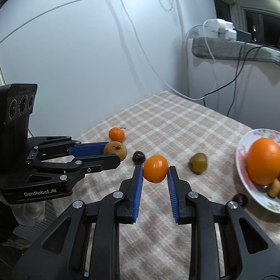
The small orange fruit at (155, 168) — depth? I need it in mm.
117
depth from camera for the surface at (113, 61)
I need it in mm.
331
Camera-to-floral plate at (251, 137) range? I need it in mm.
183
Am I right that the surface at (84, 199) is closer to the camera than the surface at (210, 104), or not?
yes
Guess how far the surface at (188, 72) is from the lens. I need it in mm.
490
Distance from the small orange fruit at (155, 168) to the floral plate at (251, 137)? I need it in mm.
207
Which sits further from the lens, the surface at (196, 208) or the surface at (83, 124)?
surface at (83, 124)
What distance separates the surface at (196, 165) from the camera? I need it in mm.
193
